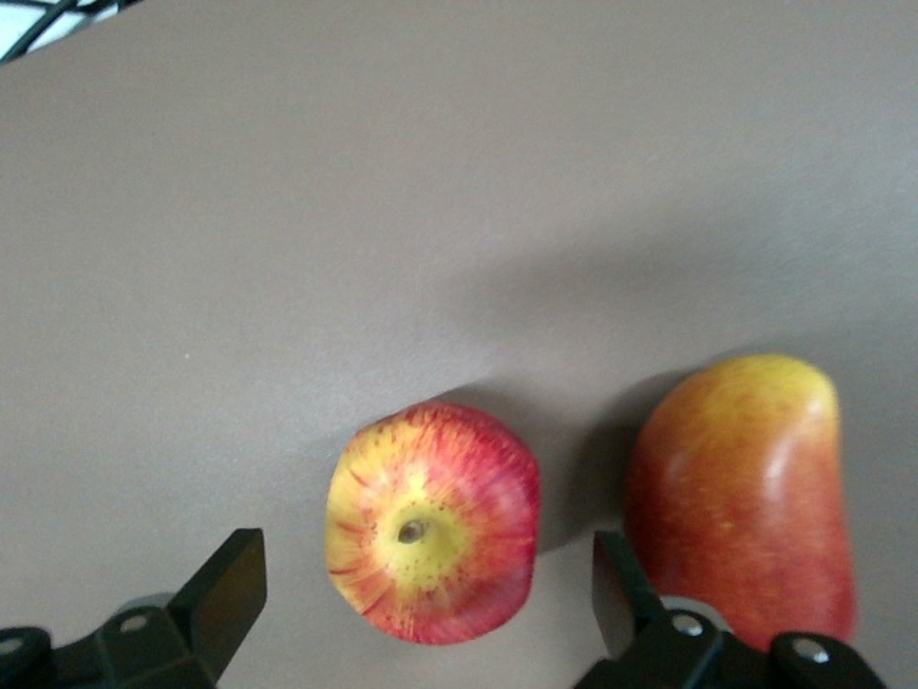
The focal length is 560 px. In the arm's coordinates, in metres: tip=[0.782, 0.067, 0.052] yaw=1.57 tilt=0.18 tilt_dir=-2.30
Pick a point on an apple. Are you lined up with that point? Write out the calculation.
Apple: pixel (432, 524)
Going straight down, the gripper lands at: (428, 560)
Error right in the picture ≈ 0.003 m
Error up in the picture ≈ 0.014 m
Picture right, in the arm's axes = (cos(yaw), sin(yaw)) = (cos(1.57), sin(1.57)) = (0.001, 1.000)
Picture up, in the arm's axes = (-sin(yaw), cos(yaw)) = (-1.000, 0.001)
Move = error right × picture right + error up × picture up = 0.003 × (0.001, 1.000) + 0.014 × (-1.000, 0.001) = (-0.014, 0.003) m
Target = tip + move = (0.782, 0.067) + (-0.014, 0.003) = (0.768, 0.070) m
Distance to move = √((-0.014)² + 0.003²) = 0.014 m
Lined up (within 0.02 m)? 0.014 < 0.02, so yes
